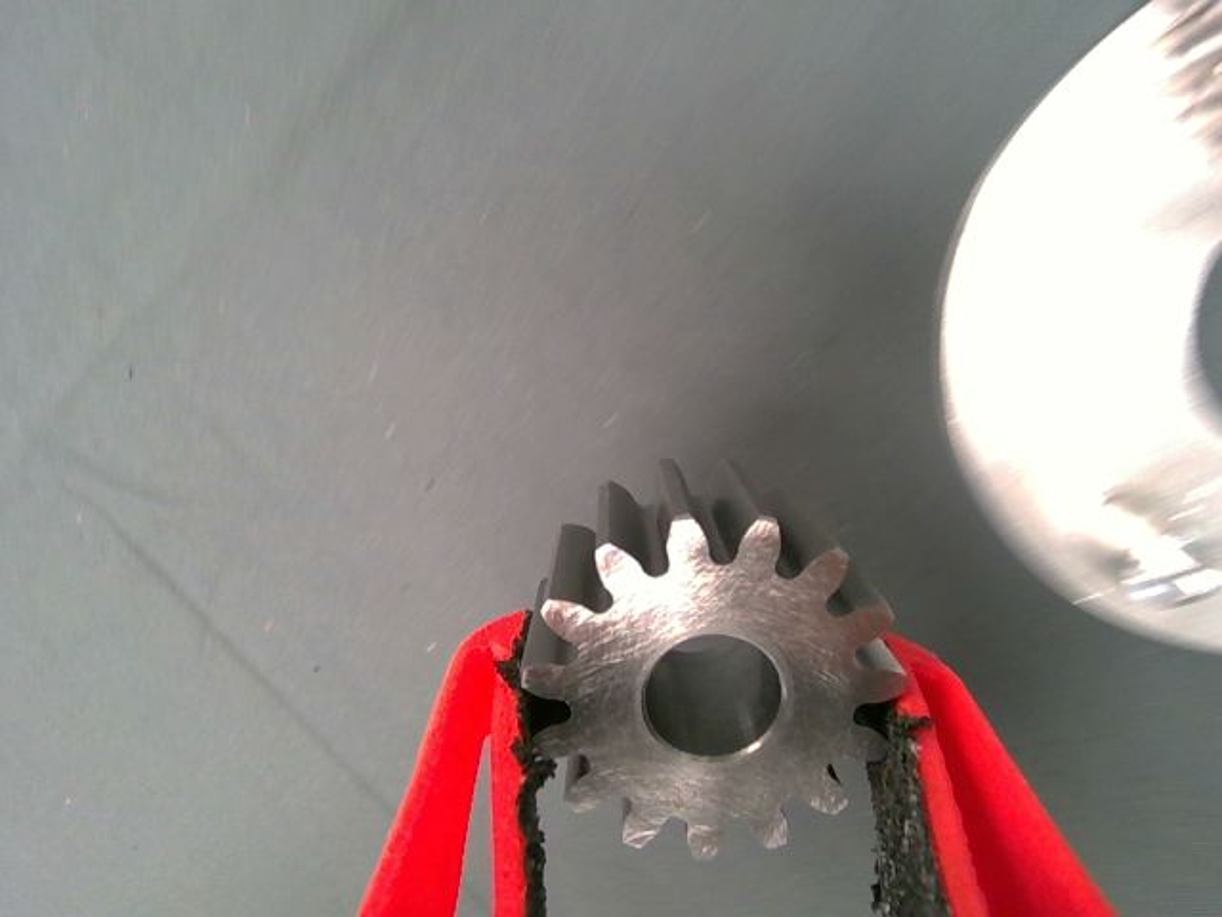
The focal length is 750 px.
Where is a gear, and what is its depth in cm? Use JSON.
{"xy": [728, 734], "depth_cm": 8.2}
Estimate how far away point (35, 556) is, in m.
0.192
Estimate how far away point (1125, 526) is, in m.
0.151
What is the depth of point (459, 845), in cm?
6.7
